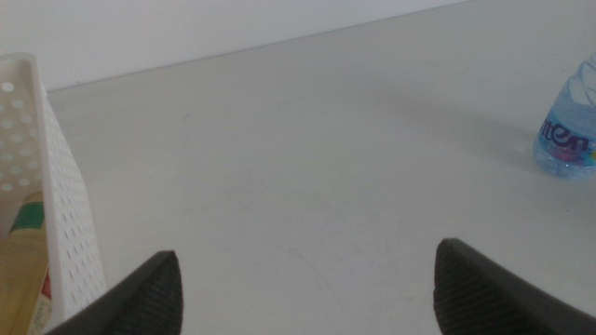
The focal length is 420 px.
In tool terms, how much left/right and up/down until the tool tip points at the yellow-drink bottle @ 23,271, in cm? Just the number. Positive means right and down. -> [-19.6, +10.6]
How far away is the dustbin @ 56,205 from the hand's fingertips, in cm? Just the number. -> 18.3
Would the hand remain short of the yellow-drink bottle @ 23,271 following a 7 cm forward move along its axis? -> Yes
